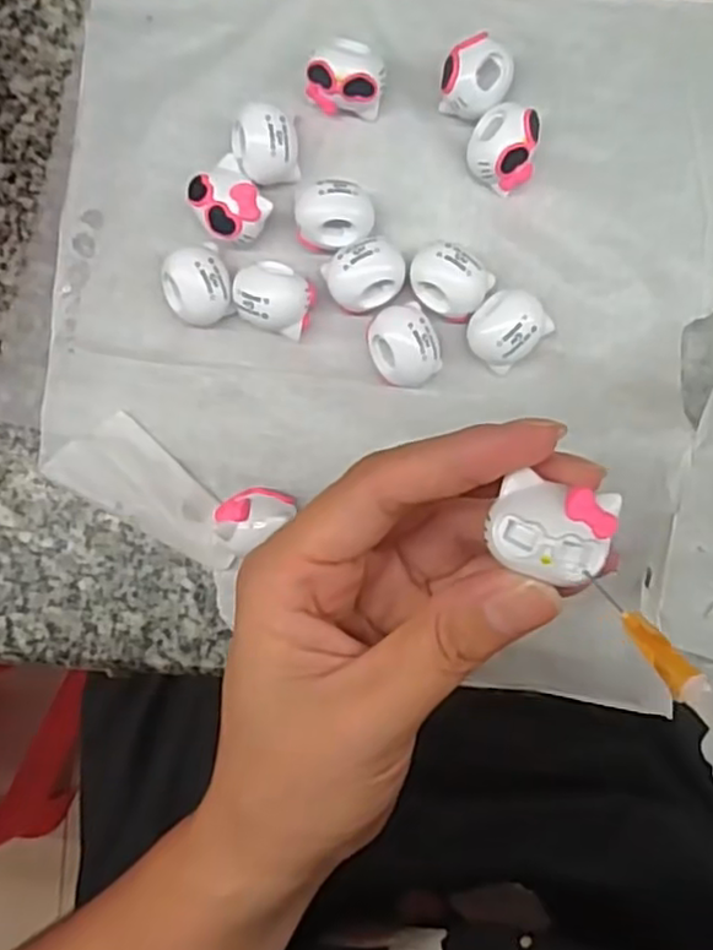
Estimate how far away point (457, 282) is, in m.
0.244
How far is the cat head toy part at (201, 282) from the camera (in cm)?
25.5
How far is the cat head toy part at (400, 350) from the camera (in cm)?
25.2
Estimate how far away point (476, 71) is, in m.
0.248
